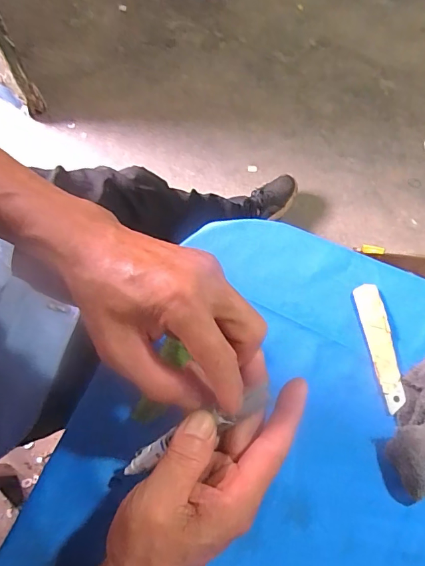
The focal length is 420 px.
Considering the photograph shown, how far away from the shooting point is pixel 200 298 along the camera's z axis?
0.771ft

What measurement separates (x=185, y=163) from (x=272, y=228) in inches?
33.50

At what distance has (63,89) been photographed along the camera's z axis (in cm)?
139.0

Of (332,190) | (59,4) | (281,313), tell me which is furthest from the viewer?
(59,4)

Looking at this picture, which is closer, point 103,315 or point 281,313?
point 103,315

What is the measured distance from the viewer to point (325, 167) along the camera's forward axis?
124.7cm

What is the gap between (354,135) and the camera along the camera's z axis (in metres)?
1.263

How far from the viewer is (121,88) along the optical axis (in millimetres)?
1344

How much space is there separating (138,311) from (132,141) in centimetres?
110.0

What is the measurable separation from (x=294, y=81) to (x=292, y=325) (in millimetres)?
1205

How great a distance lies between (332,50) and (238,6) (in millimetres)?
362

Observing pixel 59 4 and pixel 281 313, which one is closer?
pixel 281 313

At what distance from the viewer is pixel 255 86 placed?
4.433 feet

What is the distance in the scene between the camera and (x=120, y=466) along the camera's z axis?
0.318 meters

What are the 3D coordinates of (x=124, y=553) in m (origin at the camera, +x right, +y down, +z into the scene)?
(-0.048, 0.150, 0.220)

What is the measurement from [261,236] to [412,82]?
1.175m

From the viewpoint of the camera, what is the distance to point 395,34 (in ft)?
4.486

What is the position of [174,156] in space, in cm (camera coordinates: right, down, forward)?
(-10.2, -34.7, 121.7)

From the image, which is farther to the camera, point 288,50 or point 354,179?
point 288,50

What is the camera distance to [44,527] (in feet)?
1.004

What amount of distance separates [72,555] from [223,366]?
0.650ft

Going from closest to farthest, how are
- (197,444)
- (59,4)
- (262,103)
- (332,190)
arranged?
(197,444) → (332,190) → (262,103) → (59,4)

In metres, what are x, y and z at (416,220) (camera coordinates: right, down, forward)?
(0.568, -0.166, 1.150)
